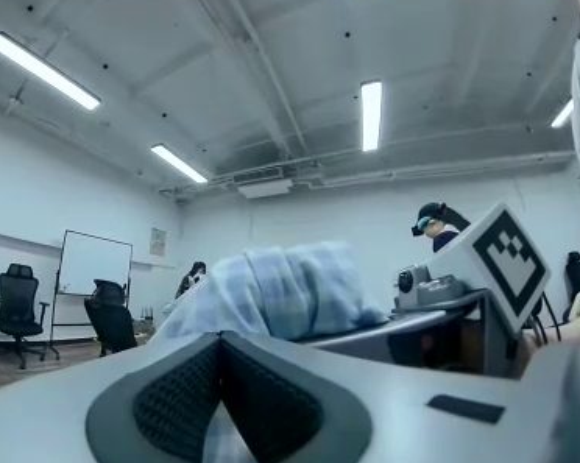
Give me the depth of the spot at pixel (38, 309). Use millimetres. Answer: approx. 1814 millimetres
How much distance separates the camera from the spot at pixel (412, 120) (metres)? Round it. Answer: approx. 3.67 metres
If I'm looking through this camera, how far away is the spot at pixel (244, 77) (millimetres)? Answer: approx. 2267 millimetres
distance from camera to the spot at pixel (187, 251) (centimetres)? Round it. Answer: approx. 463 centimetres
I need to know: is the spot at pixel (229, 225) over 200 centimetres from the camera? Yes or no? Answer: yes
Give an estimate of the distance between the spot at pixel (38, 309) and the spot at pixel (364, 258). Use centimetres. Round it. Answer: approx. 488 centimetres
